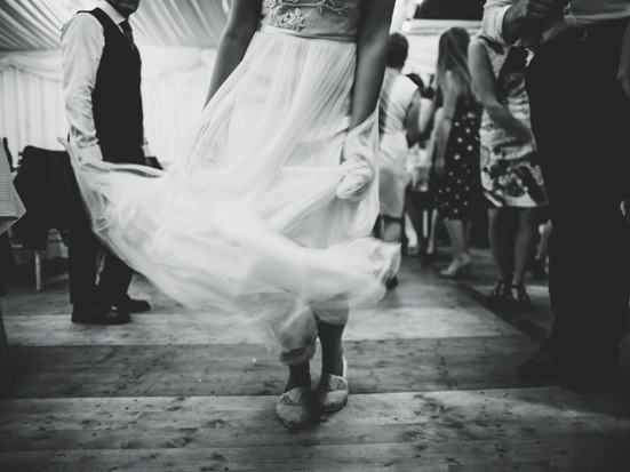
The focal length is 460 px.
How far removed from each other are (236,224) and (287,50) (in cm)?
49

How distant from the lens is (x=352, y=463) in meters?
1.07

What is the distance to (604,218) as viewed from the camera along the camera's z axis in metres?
1.43

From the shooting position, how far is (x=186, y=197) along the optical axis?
110cm

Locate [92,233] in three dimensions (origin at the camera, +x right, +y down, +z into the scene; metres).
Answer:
(-1.08, -0.01, 2.25)

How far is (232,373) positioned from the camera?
64.2 inches

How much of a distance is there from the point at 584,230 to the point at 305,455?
1101mm

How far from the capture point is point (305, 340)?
1.09 metres

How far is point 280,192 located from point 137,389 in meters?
0.86

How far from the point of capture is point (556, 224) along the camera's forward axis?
1.55 meters

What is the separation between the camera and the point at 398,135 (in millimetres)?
2917

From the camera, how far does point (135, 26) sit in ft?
23.1

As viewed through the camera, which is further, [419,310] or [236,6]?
[419,310]

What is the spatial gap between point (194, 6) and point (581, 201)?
615 cm

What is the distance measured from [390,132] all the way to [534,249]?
1.10m

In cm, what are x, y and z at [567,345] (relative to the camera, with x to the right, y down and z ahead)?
(83, 36, 152)

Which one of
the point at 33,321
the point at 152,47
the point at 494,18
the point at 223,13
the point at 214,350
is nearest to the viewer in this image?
the point at 494,18

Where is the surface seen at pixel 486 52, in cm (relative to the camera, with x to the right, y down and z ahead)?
(76, -82, 204)

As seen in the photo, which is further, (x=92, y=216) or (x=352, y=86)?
(x=92, y=216)

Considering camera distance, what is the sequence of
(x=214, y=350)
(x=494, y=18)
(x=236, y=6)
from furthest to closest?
1. (x=214, y=350)
2. (x=494, y=18)
3. (x=236, y=6)

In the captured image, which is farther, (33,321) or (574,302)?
(33,321)

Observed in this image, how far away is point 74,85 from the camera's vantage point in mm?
2067

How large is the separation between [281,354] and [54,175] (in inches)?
95.8
